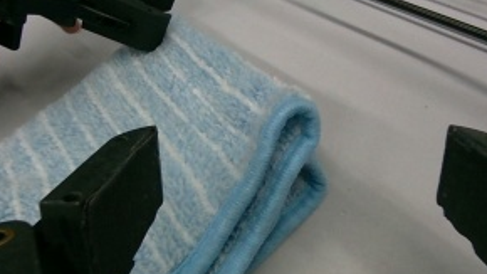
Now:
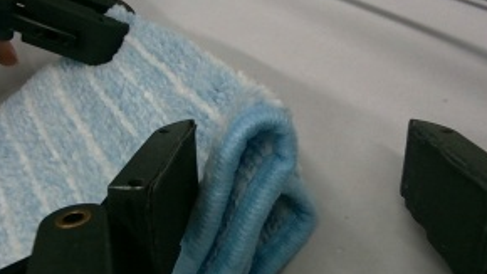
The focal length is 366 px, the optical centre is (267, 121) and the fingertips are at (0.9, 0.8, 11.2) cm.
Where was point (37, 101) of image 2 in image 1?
[99, 92]
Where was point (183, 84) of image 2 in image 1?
[229, 85]
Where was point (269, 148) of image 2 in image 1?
[298, 130]
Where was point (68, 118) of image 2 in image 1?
[130, 106]
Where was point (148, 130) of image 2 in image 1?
[197, 118]
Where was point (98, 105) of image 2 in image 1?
[153, 96]
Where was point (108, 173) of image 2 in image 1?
[168, 148]
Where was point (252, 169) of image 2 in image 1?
[286, 144]
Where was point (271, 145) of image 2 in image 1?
[299, 127]
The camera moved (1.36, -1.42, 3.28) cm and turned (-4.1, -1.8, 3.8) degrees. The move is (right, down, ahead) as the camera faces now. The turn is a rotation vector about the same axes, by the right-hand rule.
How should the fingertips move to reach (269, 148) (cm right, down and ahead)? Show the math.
In image 1: (298, 130)
Lens distortion: small
With the camera's turn undone = (298, 130) rotated by (4.1, 1.8, -3.8) degrees = (309, 101)
Disparity in y = 101 - 148 = -47 px
Pixels from centre = 101 - 121 = -20 px
Depth = (focal length × move down - pixels from centre × move ahead) / disparity = (366 × (-1.42) - (-20) × 3.28) / (-47) = (-519.72 - (-65.6)) / (-47) = -454.12 / (-47) = 9.7 cm
Right of the camera = (x - centre x) × depth / focal length = (269 - 267) × 9.7 / 366 = 0.1 cm
Down from the camera = (y - centre y) × depth / focal length = (148 - 121) × 9.7 / 366 = 0.7 cm
From the fingertips = (right, down, depth) - fingertips = (0.1, 0.7, 9.7) - (0.9, 0.8, 11.2) = (-0.8, -0.1, -1.5) cm
Would closing now pinch that exact spot? yes
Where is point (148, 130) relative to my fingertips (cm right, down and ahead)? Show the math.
In image 1: (197, 118)
Lens distortion: small
With the camera's turn undone = (197, 118) rotated by (4.1, 1.8, -3.8) degrees = (208, 96)
Disparity in x = 208 - 148 = 60 px
Pixels from centre = 208 - 267 = -59 px
Depth = (focal length × move right - pixels from centre × move ahead) / disparity = (366 × 1.36 - (-59) × 3.28) / 60 = (497.76 - (-193.52)) / 60 = 691.28 / 60 = 11.5 cm
Right of the camera = (x - centre x) × depth / focal length = (148 - 267) × 11.5 / 366 = -3.7 cm
Down from the camera = (y - centre y) × depth / focal length = (130 - 121) × 11.5 / 366 = 0.3 cm
From the fingertips = (right, down, depth) - fingertips = (-3.7, 0.3, 11.5) - (0.9, 0.8, 11.2) = (-4.6, -0.5, 0.3) cm
Would closing now pinch that exact spot? maybe
